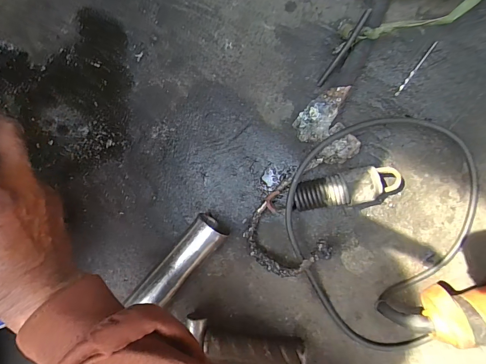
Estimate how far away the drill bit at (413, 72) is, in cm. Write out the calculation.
Opposite edges: (436, 41), (394, 96)
Actual size ≈ 6.5 cm
Size in pixels = √((436 − 394)² + (96 − 41)²) = 69 px
Focal length ≈ 320 px
Distance = focal length × actual size / size in pixels = 320 × 6.5 / 69 = 30.1 cm
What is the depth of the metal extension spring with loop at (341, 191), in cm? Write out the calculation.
Opposite edges: (293, 198), (402, 178)
Actual size ≈ 10.1 cm
Size in pixels = √((402 − 293)² + (198 − 178)²) = 111 px
Distance = focal length × actual size / size in pixels = 320 × 10.1 / 111 = 29.1 cm
